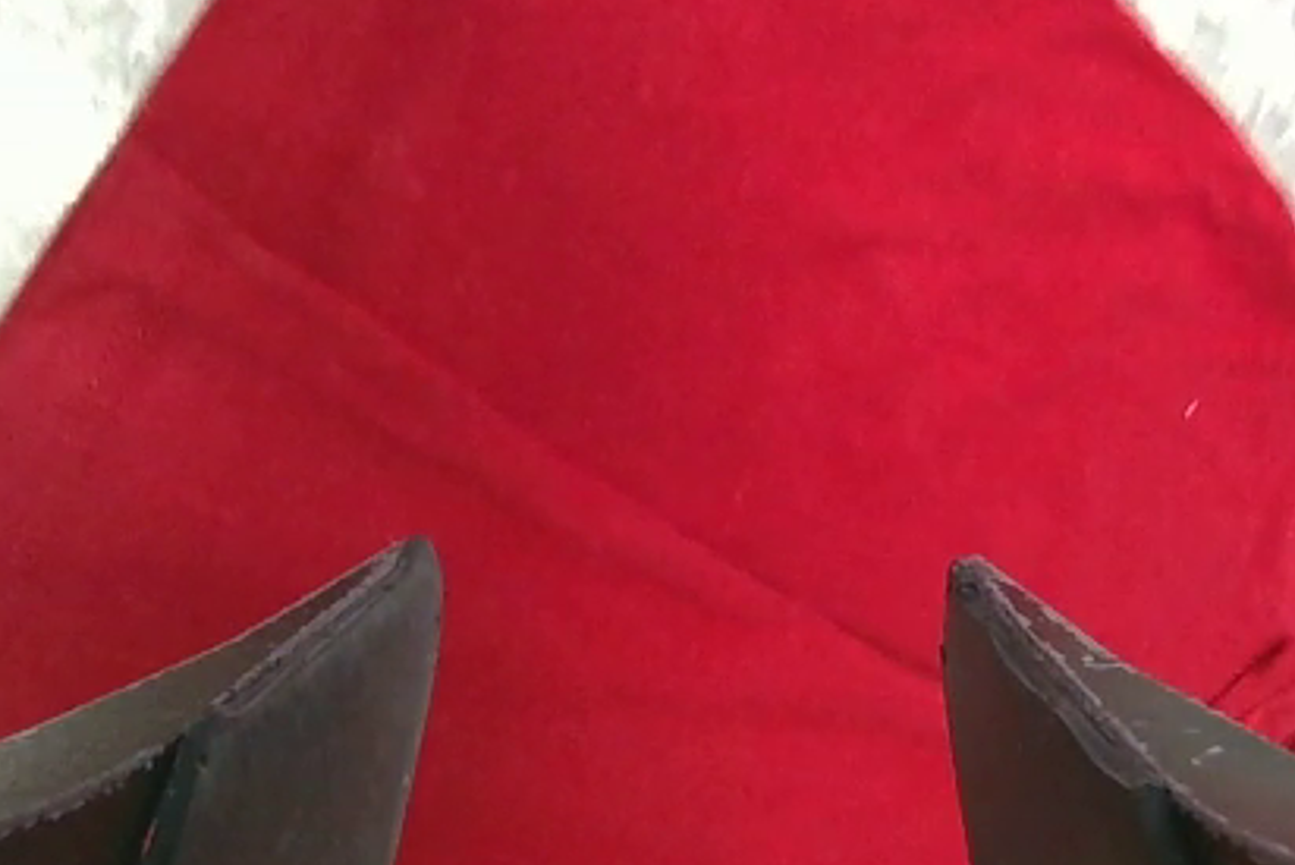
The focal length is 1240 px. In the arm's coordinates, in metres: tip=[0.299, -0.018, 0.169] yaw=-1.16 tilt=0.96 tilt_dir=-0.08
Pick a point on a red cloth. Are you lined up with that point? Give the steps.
Red cloth: at (649, 199)
Spot straight below the gripper: (326, 468)
Offset right in the picture ≈ 0.081 m
Offset up in the picture ≈ 0.066 m
Picture right, in the arm's axes = (cos(yaw), sin(yaw)) = (cos(-1.16), sin(-1.16)) = (0.399, -0.917)
Picture up, in the arm's axes = (-sin(yaw), cos(yaw)) = (0.917, 0.399)
Move = offset right × picture right + offset up × picture up = 0.081 × (0.399, -0.917) + 0.066 × (0.917, 0.399) = (0.093, -0.048) m
Goal = tip + move = (0.299, -0.018) + (0.093, -0.048) = (0.392, -0.066) m
Length of the move = √(0.093² + (-0.048)²) = 0.105 m
Lined up (within 0.02 m)? 0.105 ≥ 0.02, so no
